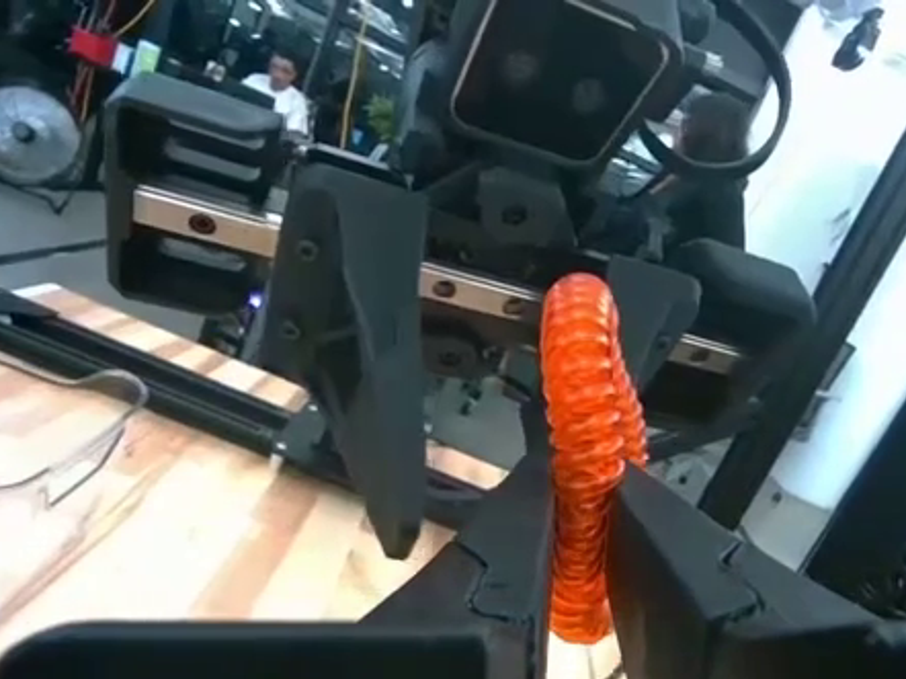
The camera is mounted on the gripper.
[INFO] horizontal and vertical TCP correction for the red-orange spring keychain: Right 0.1cm, up 1.8cm.
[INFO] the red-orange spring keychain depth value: 9.6cm.
